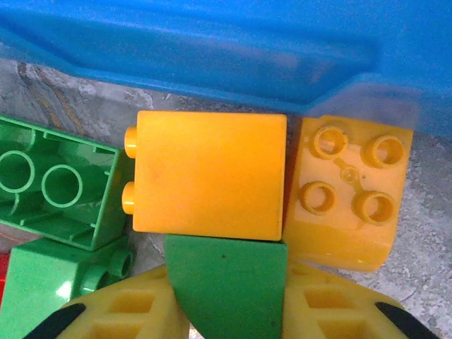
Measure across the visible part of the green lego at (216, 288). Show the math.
Actual span ≈ 2.9 cm
Opposite edges: (171, 285), (284, 293)
Span in the image = √((284 - 171)² + (293 - 285)²) = 113 px
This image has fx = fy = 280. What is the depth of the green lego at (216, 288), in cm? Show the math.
Distance = focal length · actual span / span in the image = 280 · 2.9 / 113 = 7.2 cm
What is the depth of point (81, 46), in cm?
6.4
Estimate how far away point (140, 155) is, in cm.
7.1
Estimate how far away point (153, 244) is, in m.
0.103
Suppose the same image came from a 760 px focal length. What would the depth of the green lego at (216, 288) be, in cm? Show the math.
Distance = focal length · actual span / span in the image = 760 · 2.9 / 113 = 19.5 cm
